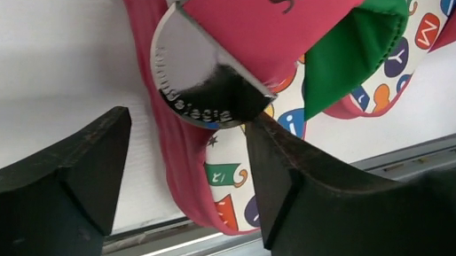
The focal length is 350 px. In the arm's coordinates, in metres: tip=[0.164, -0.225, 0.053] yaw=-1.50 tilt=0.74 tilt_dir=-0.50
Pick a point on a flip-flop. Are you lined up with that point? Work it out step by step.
Flip-flop: at (443, 16)
Going straight down, the gripper lands at: (186, 114)
Gap right in the image ≈ 0.188 m
Gap up in the image ≈ 0.032 m
Image right, in the arm's axes = (cos(yaw), sin(yaw)) = (cos(-1.50), sin(-1.50)) = (0.071, -0.997)
Image up, in the arm's axes = (-sin(yaw), cos(yaw)) = (0.997, 0.071)
Move = gap right × image right + gap up × image up = 0.188 × (0.071, -0.997) + 0.032 × (0.997, 0.071) = (0.045, -0.185) m
New position = tip + move = (0.164, -0.225) + (0.045, -0.185) = (0.209, -0.410) m
Distance to move = √(0.045² + (-0.185)²) = 0.190 m
Lined up (within 0.02 m)? 0.190 ≥ 0.02, so no
